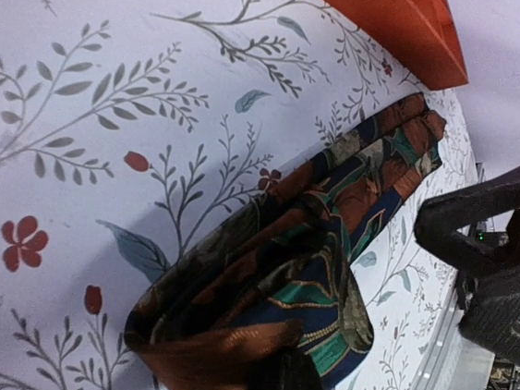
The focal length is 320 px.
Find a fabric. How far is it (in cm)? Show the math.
Pixel: (305, 220)
Edges: (256, 198), (372, 334)
Span in pixels = √((372 − 256)² + (334 − 198)²) = 179 px
Real span ≈ 7.4 cm
Distance from the camera = focal length × real span / span in pixels = 320 × 7.4 / 179 = 13.2 cm
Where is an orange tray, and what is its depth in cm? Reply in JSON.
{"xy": [411, 22], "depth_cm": 20.9}
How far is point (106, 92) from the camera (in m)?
0.092
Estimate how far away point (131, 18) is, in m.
0.097
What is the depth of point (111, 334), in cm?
8.8
